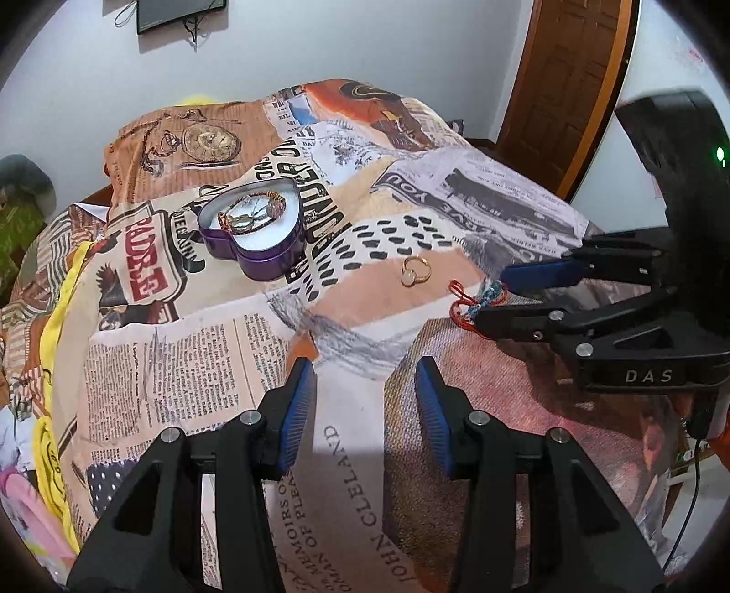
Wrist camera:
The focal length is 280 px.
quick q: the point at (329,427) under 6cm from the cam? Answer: No
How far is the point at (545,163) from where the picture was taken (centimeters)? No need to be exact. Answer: Its depth is about 150cm.
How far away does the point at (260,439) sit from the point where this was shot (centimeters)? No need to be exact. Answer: About 7cm.
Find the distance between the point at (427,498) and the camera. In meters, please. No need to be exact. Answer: It's about 0.08m away.
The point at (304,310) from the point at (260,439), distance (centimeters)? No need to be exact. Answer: About 11cm, straight-line.
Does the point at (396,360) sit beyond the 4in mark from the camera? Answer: Yes
